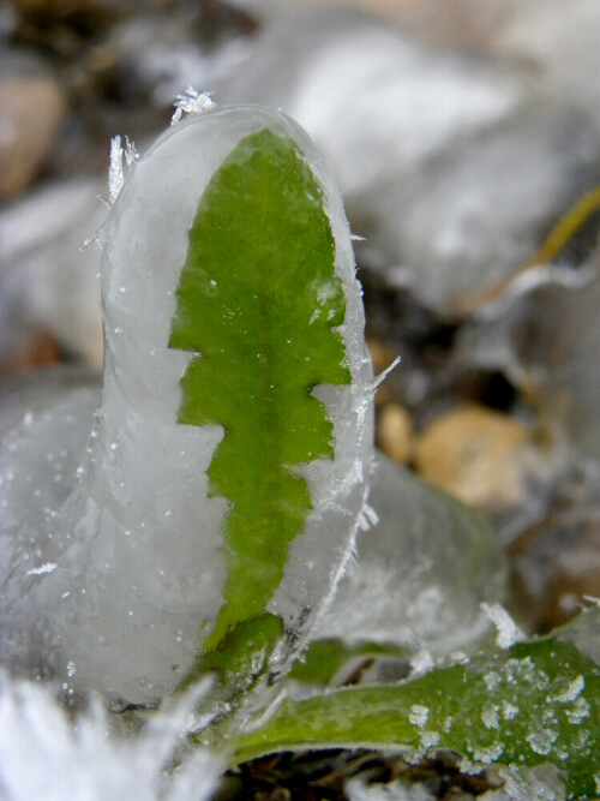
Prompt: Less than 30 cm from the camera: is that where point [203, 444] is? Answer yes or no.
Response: yes

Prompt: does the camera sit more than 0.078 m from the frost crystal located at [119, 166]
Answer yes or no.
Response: yes

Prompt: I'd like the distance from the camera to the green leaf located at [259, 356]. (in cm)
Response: 12.8 cm from the camera.

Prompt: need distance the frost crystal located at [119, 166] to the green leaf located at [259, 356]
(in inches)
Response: Approximately 1.0 in.

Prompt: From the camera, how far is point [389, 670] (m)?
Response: Point [389, 670] sits about 0.172 m away.

